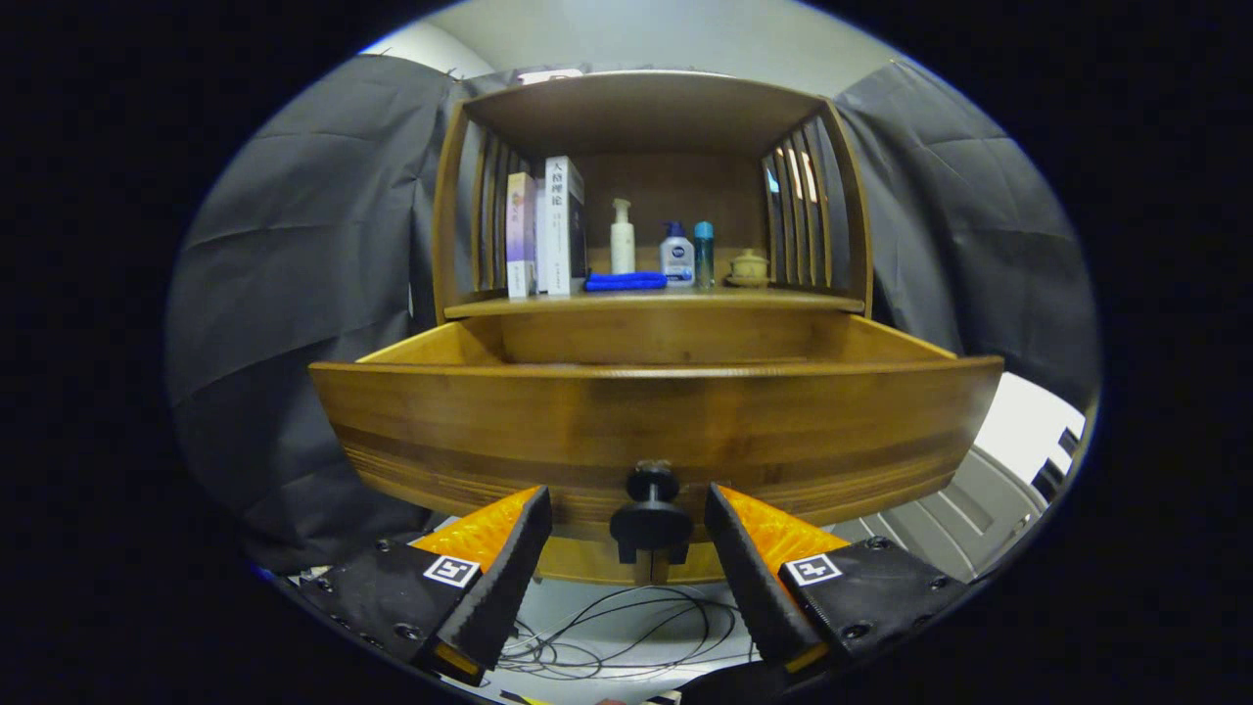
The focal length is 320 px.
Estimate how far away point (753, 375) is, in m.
0.13
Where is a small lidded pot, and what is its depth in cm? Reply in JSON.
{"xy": [749, 267], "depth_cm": 55.4}
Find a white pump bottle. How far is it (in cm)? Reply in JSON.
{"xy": [623, 237], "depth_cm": 54.1}
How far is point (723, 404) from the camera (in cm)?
13.4
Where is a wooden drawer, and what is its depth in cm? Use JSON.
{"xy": [656, 421], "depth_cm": 13.9}
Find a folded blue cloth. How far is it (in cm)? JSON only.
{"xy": [626, 281], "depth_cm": 51.2}
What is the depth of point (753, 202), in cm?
60.1
